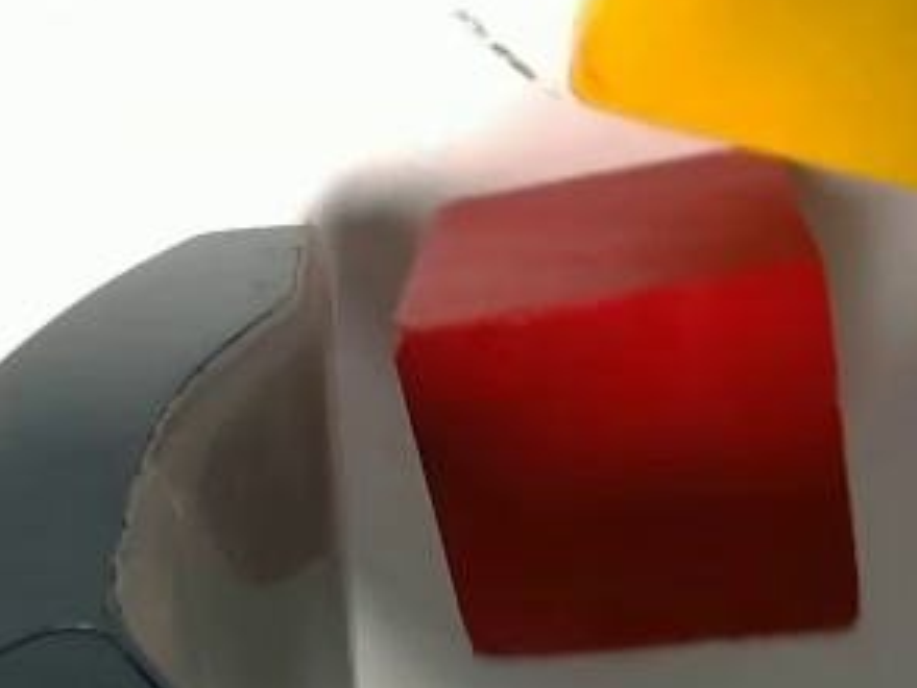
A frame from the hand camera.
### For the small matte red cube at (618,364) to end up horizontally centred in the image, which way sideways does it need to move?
left

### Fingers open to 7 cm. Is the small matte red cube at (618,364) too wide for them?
Nope

